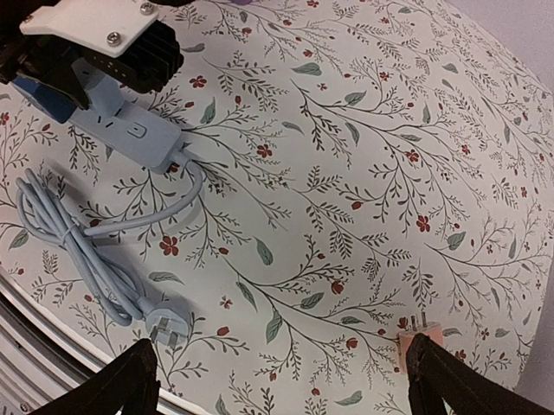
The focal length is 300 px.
Question: Estimate how far the spot at pixel [379, 67] lies from the spot at pixel [443, 218] in the physical scene. Answer in inches. Format: JSON
Answer: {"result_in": 8}

Question: which one closer to camera, the spot at pixel [443, 218] or the spot at pixel [354, 398]? Format: JSON
Answer: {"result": "spot at pixel [354, 398]"}

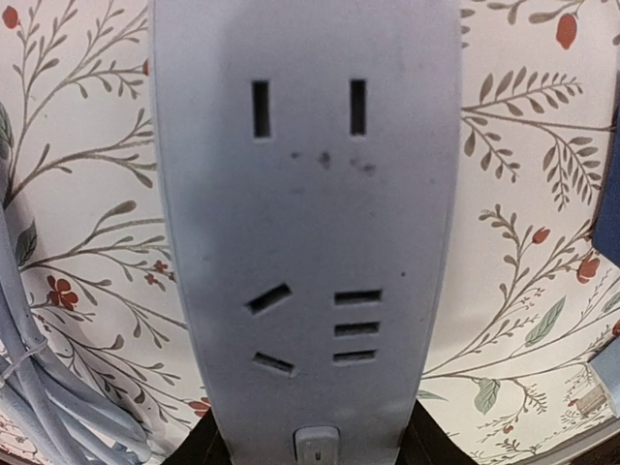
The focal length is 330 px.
Question: Estimate how far the spot at pixel [113, 100] lies from the spot at pixel [578, 87] in the physical scene. Answer in inches. Format: JSON
Answer: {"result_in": 5}

Question: which one closer to camera, the spot at pixel [470, 41] or the spot at pixel [95, 325]? Format: JSON
Answer: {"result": "spot at pixel [470, 41]"}

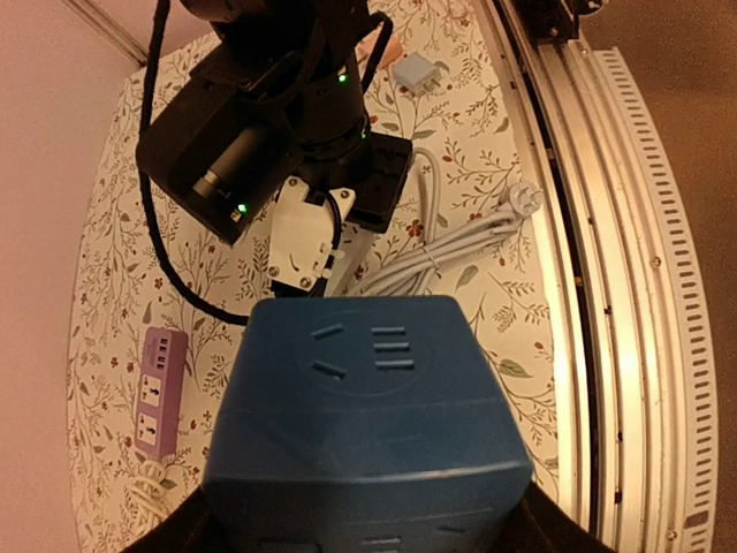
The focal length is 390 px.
Question: Estimate how far the spot at pixel [293, 350] lies from the spot at pixel [116, 237] in the physical scene. Answer in inches. Format: JSON
Answer: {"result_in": 24}

Question: which one closer to camera, the spot at pixel [548, 25] or the spot at pixel [363, 224]? Format: JSON
Answer: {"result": "spot at pixel [363, 224]"}

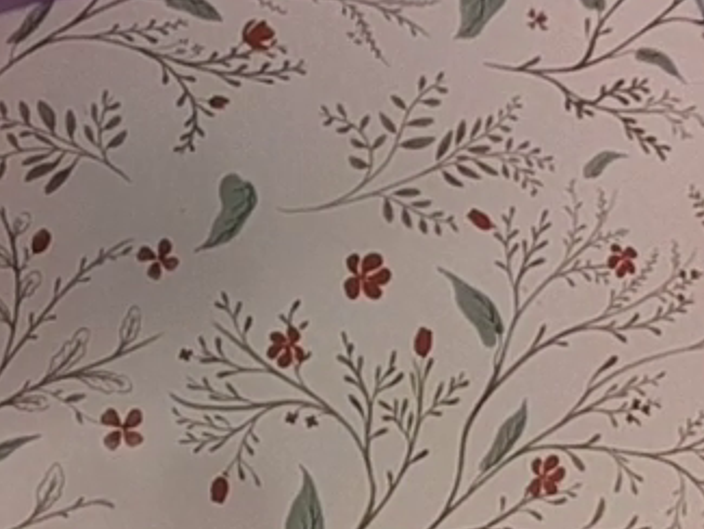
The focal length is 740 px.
Question: Estimate how far the spot at pixel [96, 20] lies from the spot at pixel [349, 282] in the physical scene. Answer in inches. Format: JSON
Answer: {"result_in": 5}

